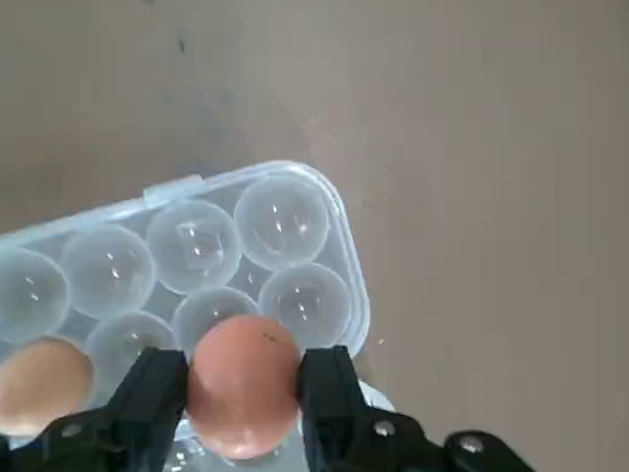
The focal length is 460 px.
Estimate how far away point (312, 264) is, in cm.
24.8
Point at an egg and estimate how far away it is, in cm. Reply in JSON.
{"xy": [243, 365], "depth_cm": 13.2}
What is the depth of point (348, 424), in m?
0.104
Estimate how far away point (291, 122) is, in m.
0.268
